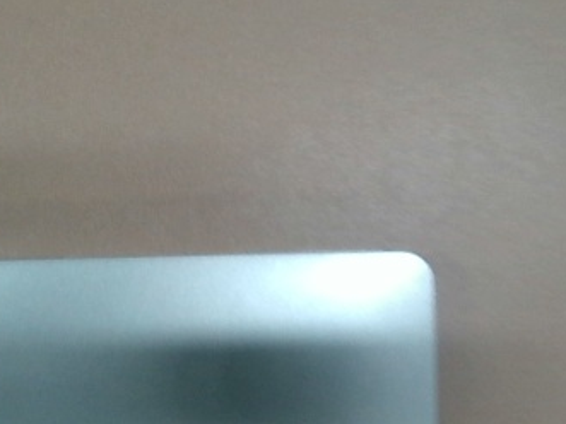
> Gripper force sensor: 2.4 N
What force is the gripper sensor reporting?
2.4 N
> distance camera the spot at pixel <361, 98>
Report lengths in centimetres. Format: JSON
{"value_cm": 23.0}
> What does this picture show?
It is a blurry close-up of a smooth, silvery object with a rounded corner against a plain brownish surface.
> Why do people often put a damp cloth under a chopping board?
It stops the board from sliding around while they cut.
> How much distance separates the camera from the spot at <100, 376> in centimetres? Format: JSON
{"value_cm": 22.1}
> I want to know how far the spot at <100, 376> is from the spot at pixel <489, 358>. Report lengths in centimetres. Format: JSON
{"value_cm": 13.2}
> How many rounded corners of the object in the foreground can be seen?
Just one rounded corner can be seen.
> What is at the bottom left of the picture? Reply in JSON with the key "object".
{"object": "a smooth, shiny silver-grey panel"}
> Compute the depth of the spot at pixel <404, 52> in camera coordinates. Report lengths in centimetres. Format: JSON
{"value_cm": 23.0}
